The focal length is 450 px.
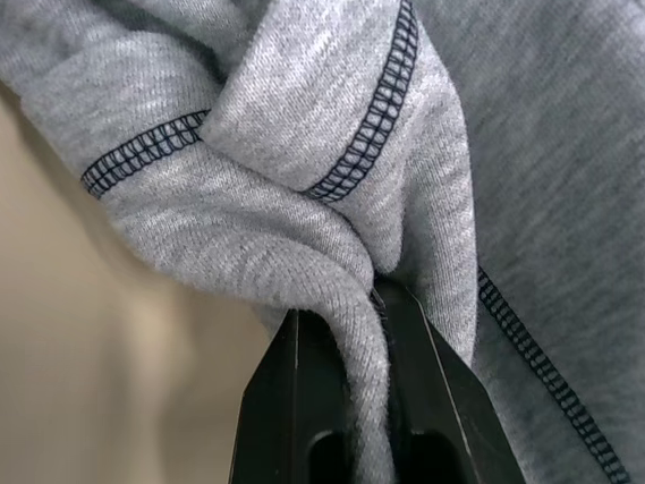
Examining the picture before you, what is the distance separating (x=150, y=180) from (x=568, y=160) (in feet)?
0.227

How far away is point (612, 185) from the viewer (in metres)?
0.073

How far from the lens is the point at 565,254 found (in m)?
0.081

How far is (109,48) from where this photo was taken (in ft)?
0.231

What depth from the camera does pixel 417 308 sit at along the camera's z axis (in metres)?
0.074

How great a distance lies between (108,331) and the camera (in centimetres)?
10.5

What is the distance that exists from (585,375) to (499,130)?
4.9 cm

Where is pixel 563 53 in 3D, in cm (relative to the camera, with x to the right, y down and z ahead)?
(3.8, -3.0, 7.2)

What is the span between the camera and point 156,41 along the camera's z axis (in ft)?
0.236

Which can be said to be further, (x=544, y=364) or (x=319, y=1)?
(x=544, y=364)

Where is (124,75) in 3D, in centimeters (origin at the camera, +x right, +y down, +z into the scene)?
(-3.1, -2.6, 7.0)

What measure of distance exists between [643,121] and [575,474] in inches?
2.72

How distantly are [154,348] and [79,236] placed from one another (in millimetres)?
32

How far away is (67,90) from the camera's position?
7.1cm

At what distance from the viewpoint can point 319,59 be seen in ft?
0.199

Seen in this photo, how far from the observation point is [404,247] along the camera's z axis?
8.2 centimetres

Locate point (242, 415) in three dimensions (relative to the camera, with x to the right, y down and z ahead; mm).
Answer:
(-11, 24, 60)

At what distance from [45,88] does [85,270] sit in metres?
0.046

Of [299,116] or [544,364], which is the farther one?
[544,364]

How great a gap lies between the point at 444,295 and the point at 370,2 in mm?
49
